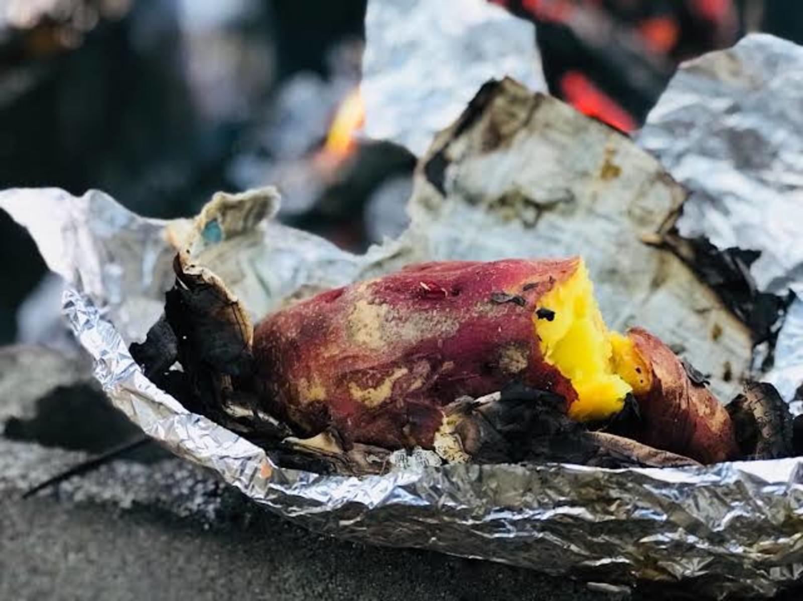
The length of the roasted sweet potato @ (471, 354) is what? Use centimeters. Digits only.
14.8
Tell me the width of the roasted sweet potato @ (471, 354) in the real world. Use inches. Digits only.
2.5
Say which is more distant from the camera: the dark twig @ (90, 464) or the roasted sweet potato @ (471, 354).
dark twig
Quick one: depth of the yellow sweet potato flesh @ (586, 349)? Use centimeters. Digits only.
58.3
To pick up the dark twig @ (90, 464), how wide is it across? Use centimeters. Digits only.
0.4
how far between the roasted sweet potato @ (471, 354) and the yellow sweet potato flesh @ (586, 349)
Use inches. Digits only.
1.5
